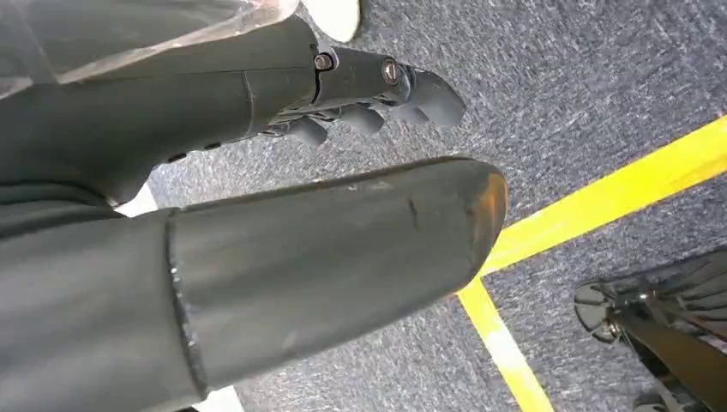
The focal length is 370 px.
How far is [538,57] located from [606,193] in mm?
202

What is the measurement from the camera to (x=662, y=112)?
1.393 feet

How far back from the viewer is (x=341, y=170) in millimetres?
746

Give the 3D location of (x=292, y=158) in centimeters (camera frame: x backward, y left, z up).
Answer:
(-82.3, 17.3, 11.1)

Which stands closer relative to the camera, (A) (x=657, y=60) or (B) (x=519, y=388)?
(A) (x=657, y=60)

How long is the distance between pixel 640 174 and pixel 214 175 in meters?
0.965

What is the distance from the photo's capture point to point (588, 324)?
500 mm

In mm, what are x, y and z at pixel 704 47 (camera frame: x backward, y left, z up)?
(-394, -362, 174)

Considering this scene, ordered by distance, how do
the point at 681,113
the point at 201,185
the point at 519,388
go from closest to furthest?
the point at 681,113 → the point at 519,388 → the point at 201,185

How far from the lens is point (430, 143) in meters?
0.613

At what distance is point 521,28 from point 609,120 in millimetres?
169

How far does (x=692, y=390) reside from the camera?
0.261 m

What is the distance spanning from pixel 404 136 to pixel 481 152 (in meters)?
0.141

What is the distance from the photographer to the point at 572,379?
0.541 m

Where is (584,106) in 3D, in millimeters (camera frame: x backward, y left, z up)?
(-469, -276, 131)

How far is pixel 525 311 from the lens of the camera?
0.569 m

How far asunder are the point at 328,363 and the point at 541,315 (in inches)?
20.69

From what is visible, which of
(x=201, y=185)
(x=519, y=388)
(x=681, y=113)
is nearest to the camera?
(x=681, y=113)

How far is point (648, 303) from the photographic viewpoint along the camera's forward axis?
423mm

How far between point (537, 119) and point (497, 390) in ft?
1.482

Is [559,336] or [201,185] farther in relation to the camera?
[201,185]

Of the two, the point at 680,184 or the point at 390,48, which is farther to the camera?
the point at 390,48

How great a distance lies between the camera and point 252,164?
91.8 centimetres
